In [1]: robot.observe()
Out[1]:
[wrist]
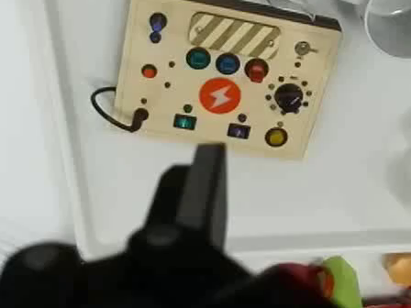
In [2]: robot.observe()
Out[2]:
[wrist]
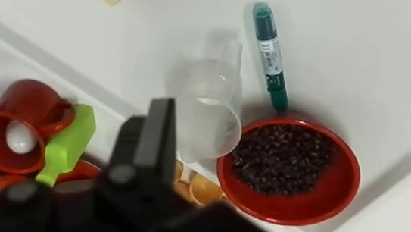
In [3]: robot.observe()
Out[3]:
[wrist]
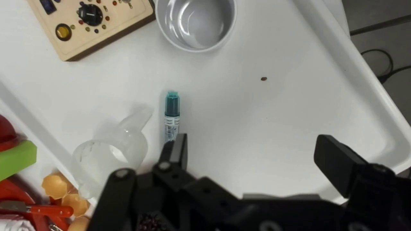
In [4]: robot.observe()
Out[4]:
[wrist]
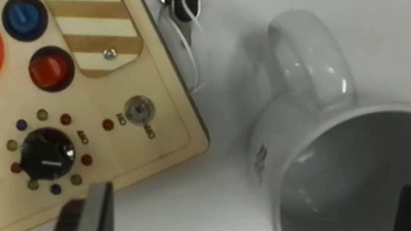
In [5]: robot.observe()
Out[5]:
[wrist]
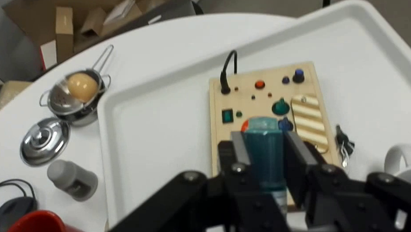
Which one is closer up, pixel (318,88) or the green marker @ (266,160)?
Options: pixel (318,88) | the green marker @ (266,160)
the green marker @ (266,160)
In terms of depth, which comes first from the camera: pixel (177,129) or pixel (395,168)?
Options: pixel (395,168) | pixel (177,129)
pixel (395,168)
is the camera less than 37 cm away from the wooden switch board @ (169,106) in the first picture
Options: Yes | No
No
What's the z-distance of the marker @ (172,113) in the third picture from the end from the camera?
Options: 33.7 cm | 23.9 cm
33.7 cm
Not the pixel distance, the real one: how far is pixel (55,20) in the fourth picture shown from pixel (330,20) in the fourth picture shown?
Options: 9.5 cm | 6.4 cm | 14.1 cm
14.1 cm
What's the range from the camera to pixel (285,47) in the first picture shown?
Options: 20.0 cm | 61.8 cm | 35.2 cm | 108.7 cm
61.8 cm
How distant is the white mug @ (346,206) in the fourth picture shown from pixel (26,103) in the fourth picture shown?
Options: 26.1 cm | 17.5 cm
17.5 cm
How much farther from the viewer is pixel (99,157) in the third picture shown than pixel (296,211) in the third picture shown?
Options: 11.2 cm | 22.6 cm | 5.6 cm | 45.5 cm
22.6 cm
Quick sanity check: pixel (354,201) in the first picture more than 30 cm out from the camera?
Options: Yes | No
Yes
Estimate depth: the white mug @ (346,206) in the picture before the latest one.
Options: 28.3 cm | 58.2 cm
28.3 cm
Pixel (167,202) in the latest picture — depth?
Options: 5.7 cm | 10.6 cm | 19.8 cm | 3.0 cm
10.6 cm
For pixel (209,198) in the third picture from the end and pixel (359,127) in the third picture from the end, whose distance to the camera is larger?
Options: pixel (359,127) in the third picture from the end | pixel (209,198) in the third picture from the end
pixel (359,127) in the third picture from the end
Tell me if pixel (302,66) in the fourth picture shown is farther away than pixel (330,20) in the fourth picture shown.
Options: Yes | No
No
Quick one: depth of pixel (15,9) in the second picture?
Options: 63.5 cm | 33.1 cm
63.5 cm
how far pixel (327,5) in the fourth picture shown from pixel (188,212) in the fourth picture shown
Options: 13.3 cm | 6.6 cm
13.3 cm
